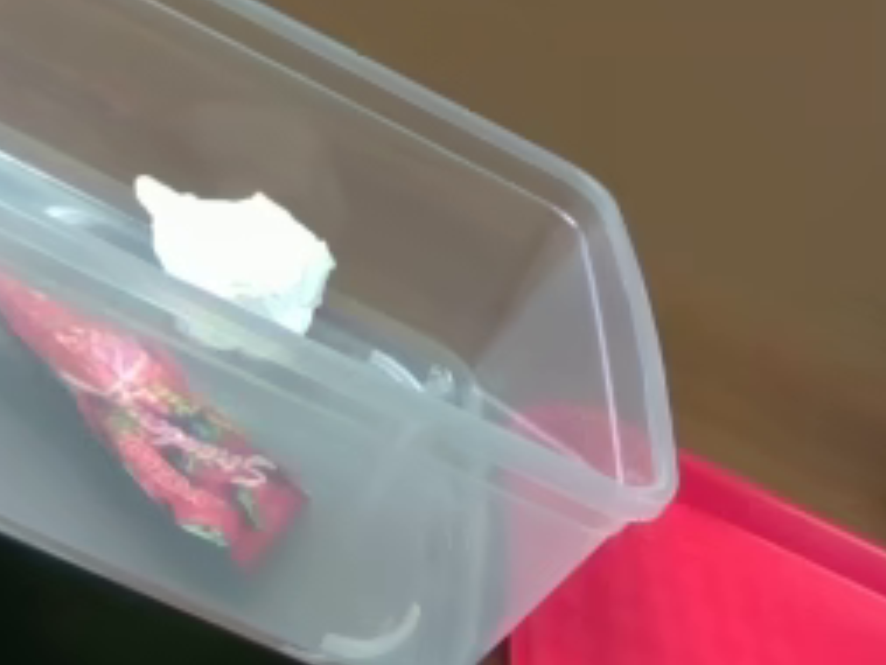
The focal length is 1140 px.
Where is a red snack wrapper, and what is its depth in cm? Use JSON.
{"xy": [204, 477], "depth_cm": 28.2}
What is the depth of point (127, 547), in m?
0.288
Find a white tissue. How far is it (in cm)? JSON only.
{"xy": [236, 250], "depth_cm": 37.7}
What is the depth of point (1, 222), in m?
0.238
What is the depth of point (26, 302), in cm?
26.0
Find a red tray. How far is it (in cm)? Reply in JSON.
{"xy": [712, 645], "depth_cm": 39.7}
